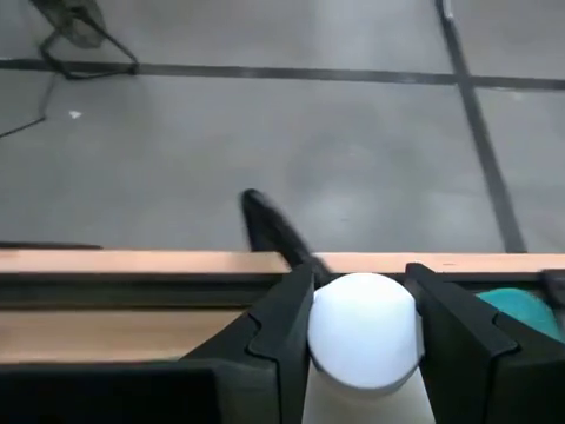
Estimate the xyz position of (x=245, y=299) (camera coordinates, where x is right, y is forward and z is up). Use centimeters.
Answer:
(-2.3, 25.5, -5.7)

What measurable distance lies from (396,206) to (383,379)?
128.0 cm

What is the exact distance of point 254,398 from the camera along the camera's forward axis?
4.8 centimetres

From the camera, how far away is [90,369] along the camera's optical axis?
0.037 m

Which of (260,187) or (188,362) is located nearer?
(188,362)

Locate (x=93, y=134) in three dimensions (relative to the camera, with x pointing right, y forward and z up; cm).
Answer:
(-70.6, 152.7, 29.2)

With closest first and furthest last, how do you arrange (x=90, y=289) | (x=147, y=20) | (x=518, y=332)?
(x=518, y=332), (x=90, y=289), (x=147, y=20)

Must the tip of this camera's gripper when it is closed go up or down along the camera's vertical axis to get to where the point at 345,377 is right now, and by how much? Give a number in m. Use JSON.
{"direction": "down", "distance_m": 0.017}

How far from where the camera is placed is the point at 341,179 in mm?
1370

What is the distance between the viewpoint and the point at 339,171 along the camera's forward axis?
4.562ft

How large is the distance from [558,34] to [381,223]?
1.598 m

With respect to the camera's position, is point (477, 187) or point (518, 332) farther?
point (477, 187)

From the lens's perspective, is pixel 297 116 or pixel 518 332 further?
pixel 297 116

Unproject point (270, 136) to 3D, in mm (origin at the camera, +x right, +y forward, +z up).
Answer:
(-43, 1500, 296)

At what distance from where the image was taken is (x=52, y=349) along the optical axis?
0.826 ft

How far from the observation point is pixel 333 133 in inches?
58.84

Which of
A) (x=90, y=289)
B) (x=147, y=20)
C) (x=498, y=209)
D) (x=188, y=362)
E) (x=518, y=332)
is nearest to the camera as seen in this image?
(x=188, y=362)

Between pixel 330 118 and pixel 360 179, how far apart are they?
0.327 metres

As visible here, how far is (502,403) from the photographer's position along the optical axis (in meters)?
0.053

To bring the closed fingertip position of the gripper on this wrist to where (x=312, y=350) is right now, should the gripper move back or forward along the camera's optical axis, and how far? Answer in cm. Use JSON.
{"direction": "back", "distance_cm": 2.2}

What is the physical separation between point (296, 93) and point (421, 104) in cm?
54.1

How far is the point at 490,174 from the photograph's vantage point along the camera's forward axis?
1364mm

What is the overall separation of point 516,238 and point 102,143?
60.16 inches

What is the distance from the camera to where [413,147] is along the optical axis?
56.90 inches

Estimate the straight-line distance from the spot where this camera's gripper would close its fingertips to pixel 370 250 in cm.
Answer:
114.4

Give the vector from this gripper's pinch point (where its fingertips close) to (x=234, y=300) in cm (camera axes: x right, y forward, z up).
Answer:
(-5.4, 14.8, -3.9)

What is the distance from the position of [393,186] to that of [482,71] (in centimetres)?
86.0
